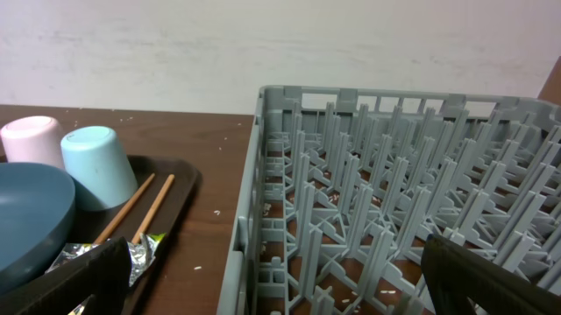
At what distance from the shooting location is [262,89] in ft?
1.451

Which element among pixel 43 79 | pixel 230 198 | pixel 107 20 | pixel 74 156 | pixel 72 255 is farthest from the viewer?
pixel 43 79

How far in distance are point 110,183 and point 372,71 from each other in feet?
1.609

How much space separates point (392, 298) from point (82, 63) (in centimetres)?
65.1

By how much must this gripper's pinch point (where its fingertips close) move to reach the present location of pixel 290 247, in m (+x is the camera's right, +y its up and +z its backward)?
(0.013, -0.056, -0.188)

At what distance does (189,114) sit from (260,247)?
40.0 centimetres

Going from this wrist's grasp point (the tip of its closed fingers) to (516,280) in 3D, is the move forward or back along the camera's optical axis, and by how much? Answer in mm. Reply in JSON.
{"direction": "back", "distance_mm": 34}

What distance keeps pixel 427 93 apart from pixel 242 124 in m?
0.333

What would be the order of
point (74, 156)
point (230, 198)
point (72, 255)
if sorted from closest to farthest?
1. point (72, 255)
2. point (74, 156)
3. point (230, 198)

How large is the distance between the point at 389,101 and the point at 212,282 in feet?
1.460

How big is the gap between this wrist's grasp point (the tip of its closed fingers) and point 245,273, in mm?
93

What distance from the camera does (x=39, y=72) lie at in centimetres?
56.3

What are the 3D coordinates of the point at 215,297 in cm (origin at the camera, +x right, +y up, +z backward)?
(-5.5, -12.5, -25.0)

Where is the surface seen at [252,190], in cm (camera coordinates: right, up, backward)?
(-2.0, -2.6, -21.9)

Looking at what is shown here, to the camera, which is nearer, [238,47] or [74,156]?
[74,156]

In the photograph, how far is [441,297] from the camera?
80 millimetres

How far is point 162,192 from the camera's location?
35.9cm

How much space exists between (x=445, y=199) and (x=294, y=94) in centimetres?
26.3

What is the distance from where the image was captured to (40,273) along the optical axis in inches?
9.77

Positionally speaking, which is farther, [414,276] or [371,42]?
[371,42]

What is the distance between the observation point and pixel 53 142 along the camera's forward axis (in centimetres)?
34.2

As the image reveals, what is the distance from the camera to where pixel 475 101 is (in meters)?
0.468

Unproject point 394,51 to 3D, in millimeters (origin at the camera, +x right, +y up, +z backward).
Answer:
(222, 202, -542)

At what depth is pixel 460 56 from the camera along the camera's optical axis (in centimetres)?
54.4

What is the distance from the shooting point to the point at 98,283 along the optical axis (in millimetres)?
73

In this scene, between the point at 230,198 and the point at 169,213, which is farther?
the point at 230,198

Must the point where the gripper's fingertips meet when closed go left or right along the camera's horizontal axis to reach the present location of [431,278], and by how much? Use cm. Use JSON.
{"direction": "right", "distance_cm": 4.6}
